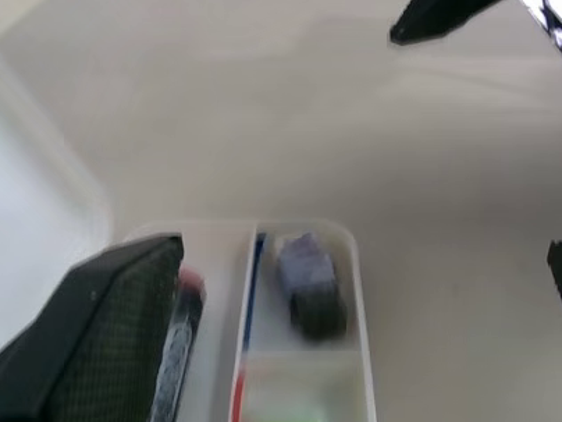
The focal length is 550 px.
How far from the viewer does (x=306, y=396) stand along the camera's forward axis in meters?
0.158

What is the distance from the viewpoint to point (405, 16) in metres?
0.149

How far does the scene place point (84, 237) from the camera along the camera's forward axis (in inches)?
8.03

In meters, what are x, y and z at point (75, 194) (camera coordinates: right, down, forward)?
(-0.074, -0.006, 0.205)

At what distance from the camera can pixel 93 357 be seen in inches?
2.62

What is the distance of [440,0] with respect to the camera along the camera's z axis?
0.145m

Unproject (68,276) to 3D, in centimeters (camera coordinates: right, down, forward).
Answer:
(-2.9, 0.9, 7.7)

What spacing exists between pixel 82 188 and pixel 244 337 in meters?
0.085

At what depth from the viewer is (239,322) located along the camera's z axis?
0.178 meters

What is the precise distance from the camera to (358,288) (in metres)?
0.192

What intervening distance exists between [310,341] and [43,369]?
0.408 feet

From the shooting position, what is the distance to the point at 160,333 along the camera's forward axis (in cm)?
9.0

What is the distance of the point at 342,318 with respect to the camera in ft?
0.591

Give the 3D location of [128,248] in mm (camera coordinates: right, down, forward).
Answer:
(-25, 6, 91)
